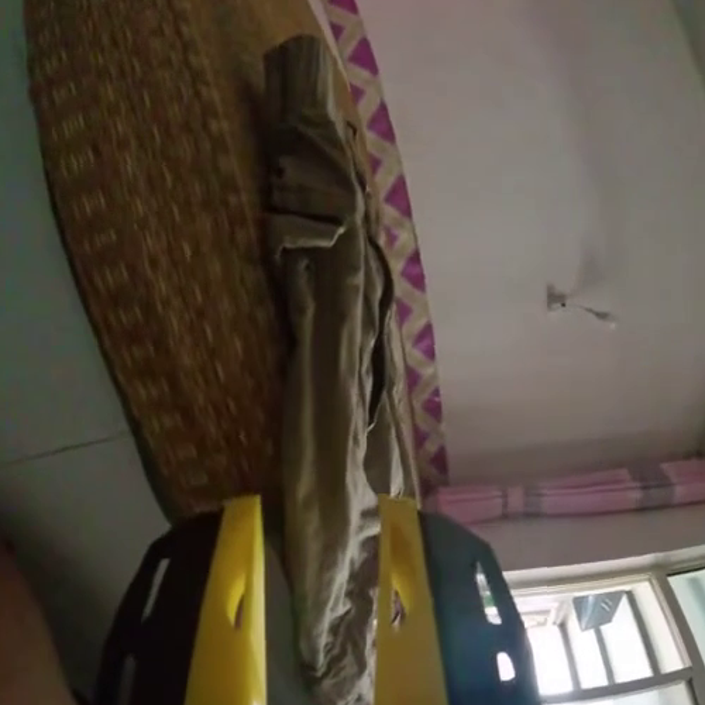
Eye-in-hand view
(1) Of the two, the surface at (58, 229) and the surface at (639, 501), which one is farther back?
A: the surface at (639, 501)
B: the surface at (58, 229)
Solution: A: the surface at (639, 501)
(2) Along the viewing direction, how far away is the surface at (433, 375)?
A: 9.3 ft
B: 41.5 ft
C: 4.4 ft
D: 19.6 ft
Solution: A: 9.3 ft
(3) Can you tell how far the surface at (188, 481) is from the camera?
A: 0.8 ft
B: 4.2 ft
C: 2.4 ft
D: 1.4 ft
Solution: D: 1.4 ft
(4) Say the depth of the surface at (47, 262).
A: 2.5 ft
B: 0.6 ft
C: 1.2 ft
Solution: C: 1.2 ft
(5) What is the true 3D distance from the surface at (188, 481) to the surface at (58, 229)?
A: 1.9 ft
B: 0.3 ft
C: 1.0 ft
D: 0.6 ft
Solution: C: 1.0 ft
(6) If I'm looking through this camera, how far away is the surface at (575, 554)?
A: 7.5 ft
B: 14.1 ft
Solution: A: 7.5 ft
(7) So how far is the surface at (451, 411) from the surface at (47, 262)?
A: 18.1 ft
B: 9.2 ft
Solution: B: 9.2 ft
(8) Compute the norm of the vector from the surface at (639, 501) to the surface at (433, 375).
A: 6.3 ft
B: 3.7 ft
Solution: A: 6.3 ft
